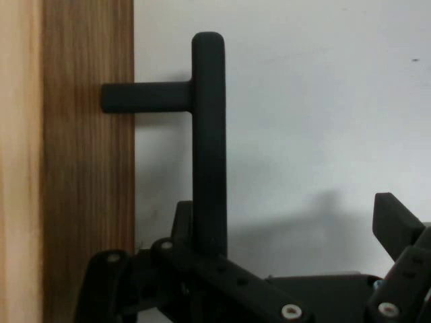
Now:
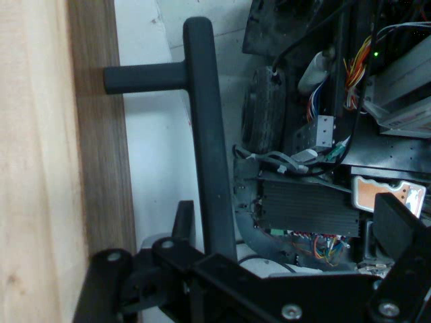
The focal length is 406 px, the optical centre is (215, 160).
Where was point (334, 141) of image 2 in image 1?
out of view
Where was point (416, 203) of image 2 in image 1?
out of view
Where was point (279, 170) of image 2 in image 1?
out of view
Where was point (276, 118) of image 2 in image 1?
out of view
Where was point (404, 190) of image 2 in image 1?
out of view
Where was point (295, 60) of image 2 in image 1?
out of view
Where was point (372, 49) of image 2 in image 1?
out of view
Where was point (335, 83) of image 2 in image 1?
out of view
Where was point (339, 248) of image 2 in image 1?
out of view
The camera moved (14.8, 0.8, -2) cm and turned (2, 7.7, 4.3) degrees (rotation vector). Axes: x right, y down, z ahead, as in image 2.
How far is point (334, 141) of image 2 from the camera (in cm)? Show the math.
Same point in image 1: out of view, so can't triangulate
Depth: about 57.7 cm
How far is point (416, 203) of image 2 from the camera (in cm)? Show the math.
Same point in image 1: out of view, so can't triangulate
Depth: about 61.8 cm
